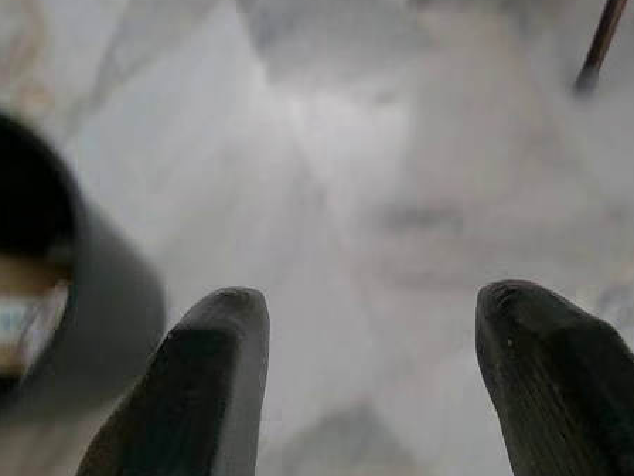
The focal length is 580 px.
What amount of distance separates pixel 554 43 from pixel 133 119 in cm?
61.8

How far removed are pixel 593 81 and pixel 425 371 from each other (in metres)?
0.490

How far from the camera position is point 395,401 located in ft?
2.201

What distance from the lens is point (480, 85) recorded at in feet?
2.686

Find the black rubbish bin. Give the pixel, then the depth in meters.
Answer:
(2, 278), 0.610 meters

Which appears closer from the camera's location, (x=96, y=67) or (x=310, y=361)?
(x=310, y=361)

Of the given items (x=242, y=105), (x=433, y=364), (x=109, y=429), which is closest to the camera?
(x=109, y=429)

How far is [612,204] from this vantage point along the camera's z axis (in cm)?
72.8

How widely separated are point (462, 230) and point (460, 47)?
287mm

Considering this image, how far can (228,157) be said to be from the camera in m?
0.800

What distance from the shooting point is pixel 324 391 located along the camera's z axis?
2.251 feet

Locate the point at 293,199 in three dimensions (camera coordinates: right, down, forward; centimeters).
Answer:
(-3.0, -5.2, 76.6)

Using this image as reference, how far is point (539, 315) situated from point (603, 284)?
68.1 cm

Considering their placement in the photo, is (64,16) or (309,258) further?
(64,16)

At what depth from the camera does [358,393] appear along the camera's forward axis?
0.679 m

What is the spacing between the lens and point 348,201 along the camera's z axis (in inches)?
29.76

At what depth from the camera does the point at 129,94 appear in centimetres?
85.4

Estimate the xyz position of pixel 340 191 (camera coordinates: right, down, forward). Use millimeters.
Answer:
(31, -61, 762)
